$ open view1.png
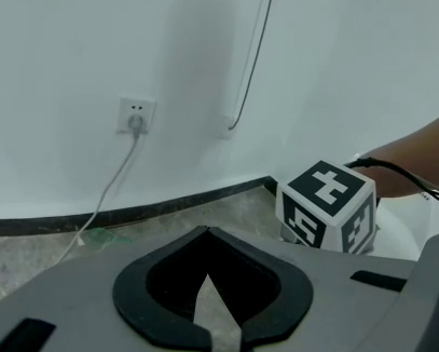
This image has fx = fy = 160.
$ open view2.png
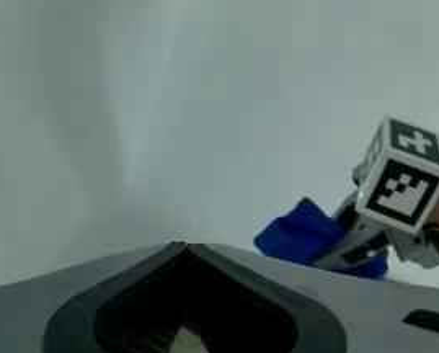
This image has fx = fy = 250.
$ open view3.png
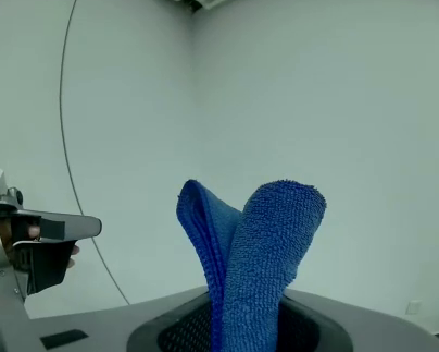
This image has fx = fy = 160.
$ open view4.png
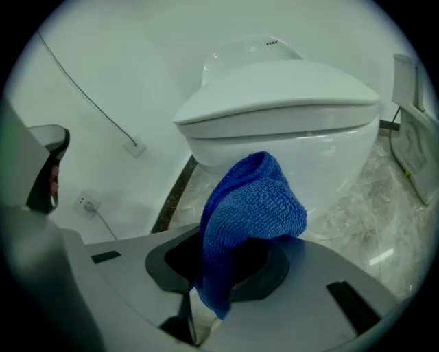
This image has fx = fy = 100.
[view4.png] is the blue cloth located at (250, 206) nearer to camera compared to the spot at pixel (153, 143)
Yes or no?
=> yes
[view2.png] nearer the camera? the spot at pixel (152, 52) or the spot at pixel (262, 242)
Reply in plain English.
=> The spot at pixel (262, 242) is closest.
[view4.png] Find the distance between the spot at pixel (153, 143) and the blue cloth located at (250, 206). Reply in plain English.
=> Best guess: 63.9 cm.
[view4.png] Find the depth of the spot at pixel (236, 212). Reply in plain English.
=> Roughly 6.8 cm.
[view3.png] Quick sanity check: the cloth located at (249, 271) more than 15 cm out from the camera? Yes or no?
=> no
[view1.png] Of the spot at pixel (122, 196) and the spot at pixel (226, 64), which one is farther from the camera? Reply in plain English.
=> The spot at pixel (122, 196) sits farther back.
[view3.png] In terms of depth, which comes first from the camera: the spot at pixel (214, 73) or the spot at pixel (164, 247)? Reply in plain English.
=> I'd say the spot at pixel (164, 247).
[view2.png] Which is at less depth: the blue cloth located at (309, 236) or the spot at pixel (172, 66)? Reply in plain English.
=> It looks like the blue cloth located at (309, 236) is nearer.
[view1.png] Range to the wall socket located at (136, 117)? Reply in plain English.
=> Roughly 35.1 cm from the viewpoint.
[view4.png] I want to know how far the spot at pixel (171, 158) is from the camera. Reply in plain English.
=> Approximately 63.3 cm.
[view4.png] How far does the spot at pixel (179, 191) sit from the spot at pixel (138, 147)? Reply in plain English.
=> Just about 35.5 cm.
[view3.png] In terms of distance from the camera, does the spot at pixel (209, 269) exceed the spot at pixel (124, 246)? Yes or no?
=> no
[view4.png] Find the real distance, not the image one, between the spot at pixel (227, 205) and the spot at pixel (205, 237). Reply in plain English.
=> Just about 3.1 cm.
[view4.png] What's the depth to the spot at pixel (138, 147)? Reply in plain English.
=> The spot at pixel (138, 147) sits about 44.3 cm away.
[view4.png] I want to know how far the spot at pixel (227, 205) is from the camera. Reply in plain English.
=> Maybe 7.2 cm.
